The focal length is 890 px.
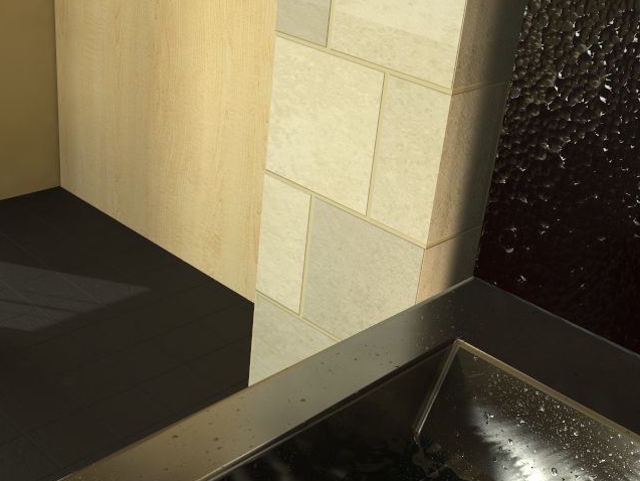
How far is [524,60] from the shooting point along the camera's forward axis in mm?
1492

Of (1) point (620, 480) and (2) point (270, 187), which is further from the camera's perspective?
(2) point (270, 187)

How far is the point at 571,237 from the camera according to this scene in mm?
1515

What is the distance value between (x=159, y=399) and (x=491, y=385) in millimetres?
1272

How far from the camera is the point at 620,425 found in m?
1.03

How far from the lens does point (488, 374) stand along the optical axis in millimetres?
1128

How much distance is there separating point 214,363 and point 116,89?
3.41 feet

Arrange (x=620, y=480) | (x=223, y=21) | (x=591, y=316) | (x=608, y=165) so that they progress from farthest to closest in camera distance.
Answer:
(x=223, y=21) → (x=591, y=316) → (x=608, y=165) → (x=620, y=480)

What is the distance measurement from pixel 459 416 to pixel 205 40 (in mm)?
1679

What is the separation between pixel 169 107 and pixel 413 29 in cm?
128

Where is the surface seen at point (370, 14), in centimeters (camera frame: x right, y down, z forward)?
(9, -42, 168)

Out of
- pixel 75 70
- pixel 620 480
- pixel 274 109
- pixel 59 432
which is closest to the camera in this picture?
pixel 620 480

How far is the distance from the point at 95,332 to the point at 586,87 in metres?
1.55

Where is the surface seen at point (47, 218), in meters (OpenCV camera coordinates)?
(-0.93, -0.07, 3.06)

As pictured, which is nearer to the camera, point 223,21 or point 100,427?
point 100,427

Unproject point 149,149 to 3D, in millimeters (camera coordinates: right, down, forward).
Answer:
(-544, -290, 2860)

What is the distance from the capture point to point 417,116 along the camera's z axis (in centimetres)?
166

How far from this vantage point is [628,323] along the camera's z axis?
58.3 inches

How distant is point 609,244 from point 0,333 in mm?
1655

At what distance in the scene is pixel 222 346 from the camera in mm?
2456

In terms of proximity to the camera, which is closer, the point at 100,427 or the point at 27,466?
the point at 27,466

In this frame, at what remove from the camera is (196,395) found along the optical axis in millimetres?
2244

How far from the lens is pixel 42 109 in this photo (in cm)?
315
